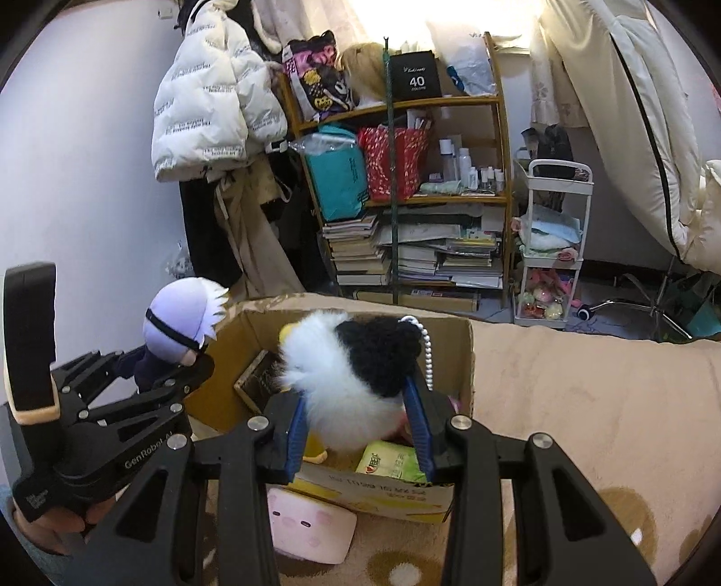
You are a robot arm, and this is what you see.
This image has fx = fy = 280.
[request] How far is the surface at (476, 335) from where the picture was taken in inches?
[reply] The camera is separated from the surface at (476, 335) by 13.6 inches.
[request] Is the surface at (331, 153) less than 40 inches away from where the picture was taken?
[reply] yes
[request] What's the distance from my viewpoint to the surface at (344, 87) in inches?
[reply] Relative to the camera, the surface at (344, 87) sits at a depth of 29.5 inches.
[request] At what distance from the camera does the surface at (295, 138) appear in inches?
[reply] The estimated depth of the surface at (295, 138) from the camera is 32.2 inches.
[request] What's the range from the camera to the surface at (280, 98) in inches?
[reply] Measured from the camera, the surface at (280, 98) is 28.6 inches away.
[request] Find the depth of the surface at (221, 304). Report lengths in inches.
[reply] The camera is separated from the surface at (221, 304) by 6.5 inches.
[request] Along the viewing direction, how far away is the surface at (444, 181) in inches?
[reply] The distance from the camera to the surface at (444, 181) is 33.5 inches.
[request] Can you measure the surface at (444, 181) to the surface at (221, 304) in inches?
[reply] Between the surface at (444, 181) and the surface at (221, 304), the distance is 34.6 inches.
